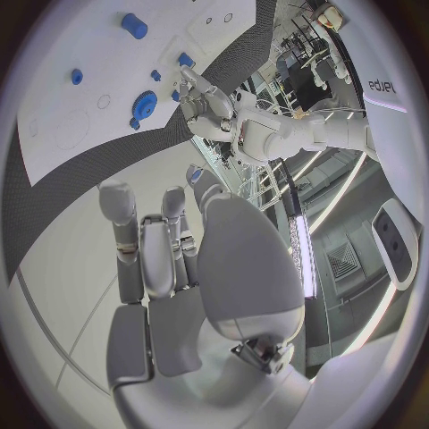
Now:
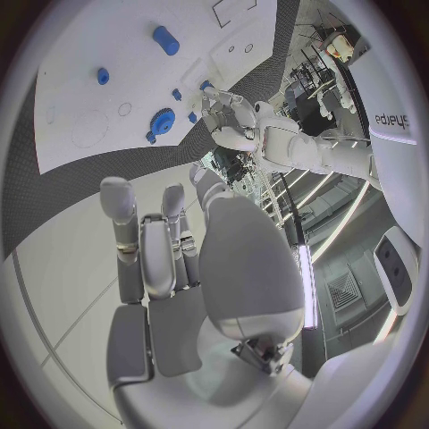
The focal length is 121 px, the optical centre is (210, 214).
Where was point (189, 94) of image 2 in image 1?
[169, 72]
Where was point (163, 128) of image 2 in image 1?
[145, 112]
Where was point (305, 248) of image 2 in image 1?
[302, 218]
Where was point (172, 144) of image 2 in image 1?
[158, 126]
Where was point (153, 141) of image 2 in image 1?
[137, 127]
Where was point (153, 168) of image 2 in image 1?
[142, 154]
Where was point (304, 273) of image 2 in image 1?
[302, 243]
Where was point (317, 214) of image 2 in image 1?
[315, 185]
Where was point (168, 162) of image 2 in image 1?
[157, 145]
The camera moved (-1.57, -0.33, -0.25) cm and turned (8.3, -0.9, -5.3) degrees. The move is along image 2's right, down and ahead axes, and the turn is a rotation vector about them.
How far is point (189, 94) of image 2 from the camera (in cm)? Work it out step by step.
Same point in image 1: (169, 72)
Lens distortion: too large to triangulate
Depth ≈ 21.9 cm
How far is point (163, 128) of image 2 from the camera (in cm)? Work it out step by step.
Same point in image 1: (145, 112)
Lens distortion: too large to triangulate
Depth ≈ 23.4 cm
